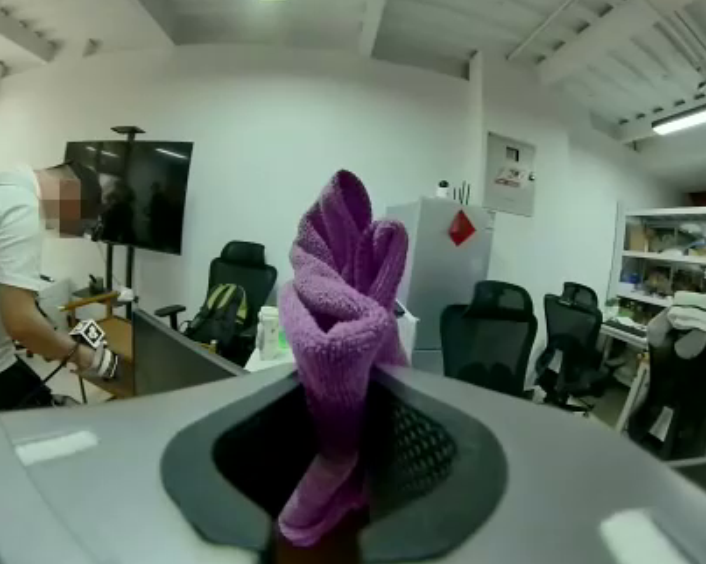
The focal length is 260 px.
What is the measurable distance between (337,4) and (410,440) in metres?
2.14

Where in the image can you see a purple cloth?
[342,284]

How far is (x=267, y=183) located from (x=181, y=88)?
106.8cm

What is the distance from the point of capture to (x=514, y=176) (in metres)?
1.61

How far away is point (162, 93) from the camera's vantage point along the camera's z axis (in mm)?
1435

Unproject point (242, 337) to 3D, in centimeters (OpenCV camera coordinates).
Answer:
(-58.6, 30.7, 136.6)

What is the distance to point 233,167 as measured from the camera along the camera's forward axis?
5.302 feet

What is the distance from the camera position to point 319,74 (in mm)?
1528

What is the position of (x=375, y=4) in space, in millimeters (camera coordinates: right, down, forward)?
(143, -1583, 1021)

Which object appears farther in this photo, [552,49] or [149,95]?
[149,95]

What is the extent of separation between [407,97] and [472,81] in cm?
57.0

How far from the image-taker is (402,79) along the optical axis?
1586 millimetres

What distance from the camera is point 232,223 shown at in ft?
5.55

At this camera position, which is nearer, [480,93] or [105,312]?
[105,312]

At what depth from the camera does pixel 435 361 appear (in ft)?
4.71

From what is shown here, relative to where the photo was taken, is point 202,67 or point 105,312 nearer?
point 105,312

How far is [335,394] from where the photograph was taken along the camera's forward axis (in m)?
0.08

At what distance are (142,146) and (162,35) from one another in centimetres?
102.3
